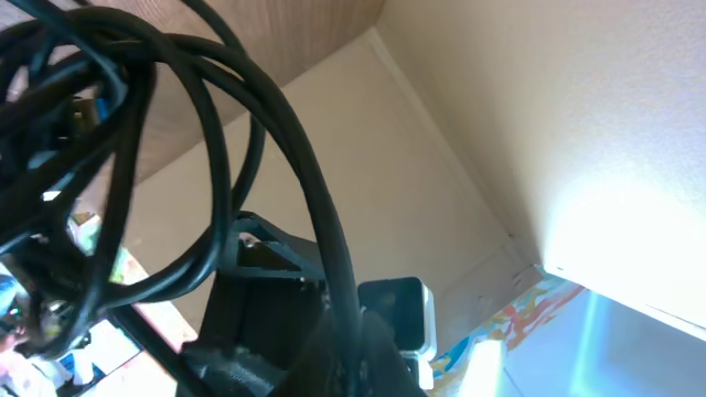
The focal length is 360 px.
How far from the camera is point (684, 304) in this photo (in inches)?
21.01

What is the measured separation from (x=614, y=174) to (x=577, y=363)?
2810mm

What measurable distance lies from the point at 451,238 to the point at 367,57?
0.486 meters

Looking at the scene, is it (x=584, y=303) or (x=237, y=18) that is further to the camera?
(x=584, y=303)

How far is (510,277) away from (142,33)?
98.4 centimetres

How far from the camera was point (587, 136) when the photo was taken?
47.7 centimetres

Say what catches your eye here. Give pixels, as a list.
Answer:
- cables (299, 165)

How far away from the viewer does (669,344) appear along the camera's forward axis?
257.7 cm

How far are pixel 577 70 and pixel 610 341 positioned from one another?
300.4cm

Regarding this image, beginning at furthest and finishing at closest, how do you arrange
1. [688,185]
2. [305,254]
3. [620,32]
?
[688,185]
[620,32]
[305,254]

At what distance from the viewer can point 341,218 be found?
0.866 metres

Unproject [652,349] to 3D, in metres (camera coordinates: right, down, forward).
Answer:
(2.188, 1.095, 2.592)

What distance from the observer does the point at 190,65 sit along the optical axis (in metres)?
0.102

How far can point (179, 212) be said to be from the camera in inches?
32.55

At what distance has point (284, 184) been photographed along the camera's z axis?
846 mm

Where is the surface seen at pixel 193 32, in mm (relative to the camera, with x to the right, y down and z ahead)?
(-187, -195, 414)

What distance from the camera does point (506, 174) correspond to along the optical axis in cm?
73.3
